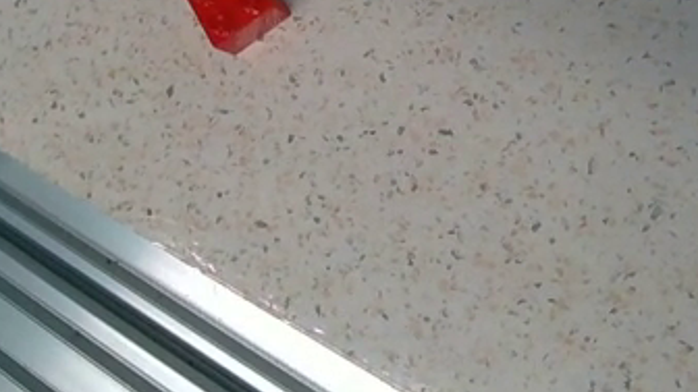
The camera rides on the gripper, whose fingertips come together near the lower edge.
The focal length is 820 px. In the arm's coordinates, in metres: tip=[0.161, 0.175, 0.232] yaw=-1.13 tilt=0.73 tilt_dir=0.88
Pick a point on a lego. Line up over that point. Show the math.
Lego: at (235, 1)
Going straight down, the gripper lands at: (526, 273)
Error right in the picture: about -0.108 m
Error up in the picture: about 0.111 m
Picture right, in the arm's axes = (cos(yaw), sin(yaw)) = (cos(-1.13), sin(-1.13)) = (0.427, -0.904)
Picture up, in the arm's axes = (-sin(yaw), cos(yaw)) = (0.904, 0.427)
Move = error right * picture right + error up * picture up = -0.108 * (0.427, -0.904) + 0.111 * (0.904, 0.427) = (0.054, 0.145) m
Target = tip + move = (0.161, 0.175) + (0.054, 0.145) = (0.215, 0.320) m
Length of the move = sqrt(0.054^2 + 0.145^2) = 0.155 m
Lined up before moving (within 0.02 m)? 0.155 >= 0.02, so no
